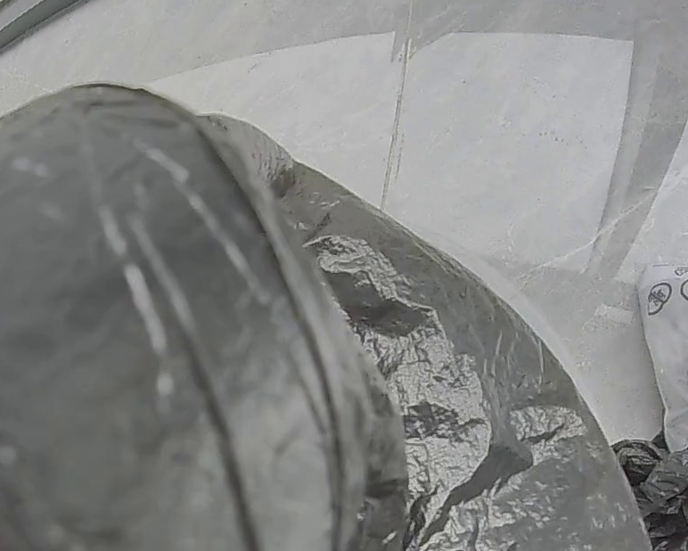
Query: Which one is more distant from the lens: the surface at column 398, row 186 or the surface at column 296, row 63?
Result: The surface at column 296, row 63.
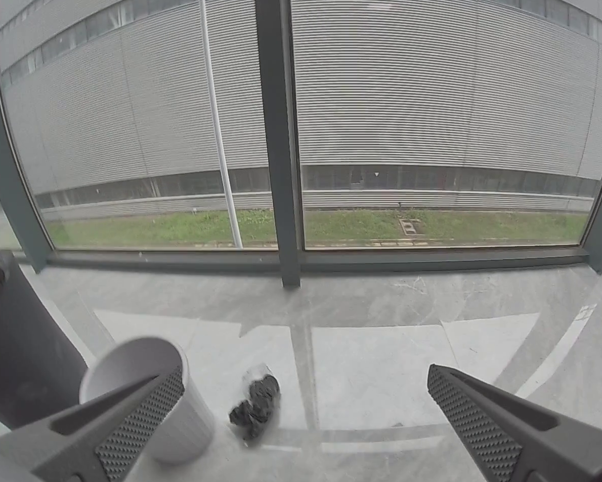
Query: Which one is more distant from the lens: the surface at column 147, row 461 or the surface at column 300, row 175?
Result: The surface at column 300, row 175.
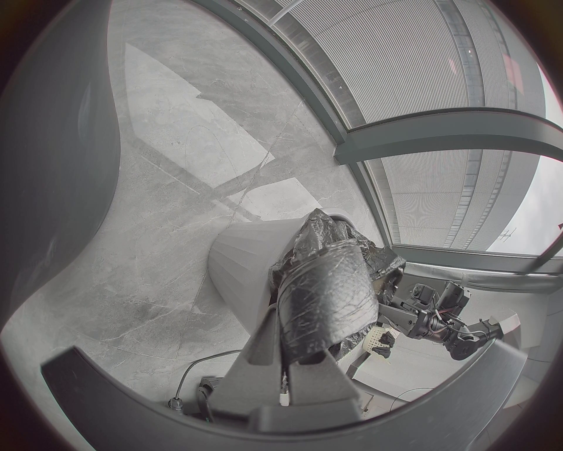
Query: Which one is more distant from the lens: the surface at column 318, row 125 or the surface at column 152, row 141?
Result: The surface at column 318, row 125.
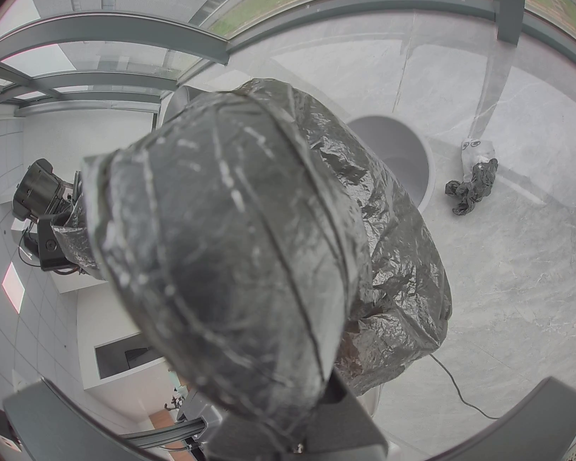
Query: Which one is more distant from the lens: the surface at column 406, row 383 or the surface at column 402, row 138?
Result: The surface at column 406, row 383.
